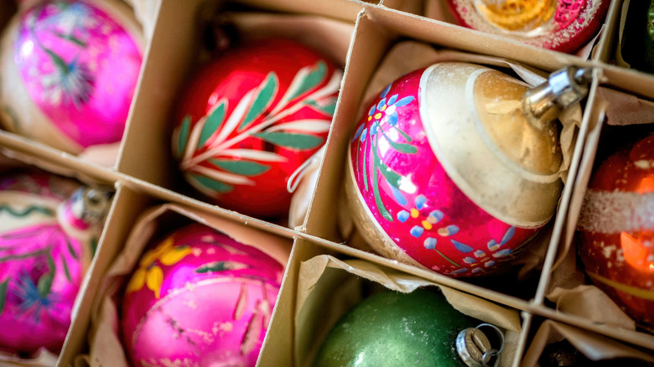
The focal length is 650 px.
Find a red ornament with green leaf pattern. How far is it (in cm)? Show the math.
Location: (255, 122)
Opposite edges: (205, 193), (307, 47)
Size in pixels = √((307 - 205)² + (193 - 47)²) = 178 px
Real size ≈ 5.4 cm
Depth = focal length · real size / size in pixels = 650 · 5.4 / 178 = 19.7 cm
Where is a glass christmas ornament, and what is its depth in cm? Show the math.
Location: (459, 165)
Opposite edges: (361, 232), (588, 76)
Size in pixels = √((588 - 361)² + (232 - 76)²) = 275 px
Real size ≈ 7.2 cm
Depth = focal length · real size / size in pixels = 650 · 7.2 / 275 = 17.0 cm
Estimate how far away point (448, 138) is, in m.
0.17
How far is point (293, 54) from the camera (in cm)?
20.4
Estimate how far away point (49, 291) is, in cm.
20.2
